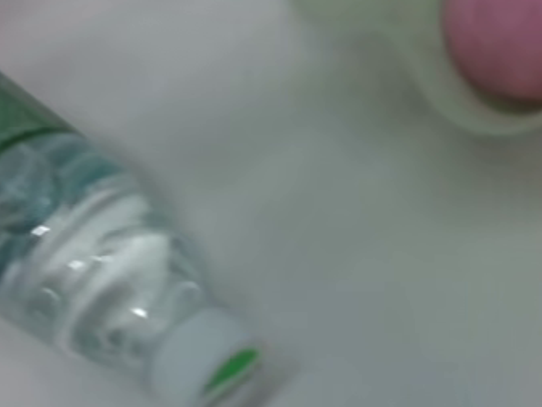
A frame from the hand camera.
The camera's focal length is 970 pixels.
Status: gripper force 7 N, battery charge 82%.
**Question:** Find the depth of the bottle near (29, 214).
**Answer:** Around 29.2 cm

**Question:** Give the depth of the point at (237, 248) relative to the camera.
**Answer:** Around 33.1 cm

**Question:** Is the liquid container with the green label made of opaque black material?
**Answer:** No, it is transparent.

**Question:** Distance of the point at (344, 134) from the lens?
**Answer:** Around 34.5 cm

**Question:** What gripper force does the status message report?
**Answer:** The status message reports a gripper force of 7 N.

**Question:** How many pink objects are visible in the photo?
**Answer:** One pink object.

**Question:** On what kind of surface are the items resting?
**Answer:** A plain, pale grey or white surface.

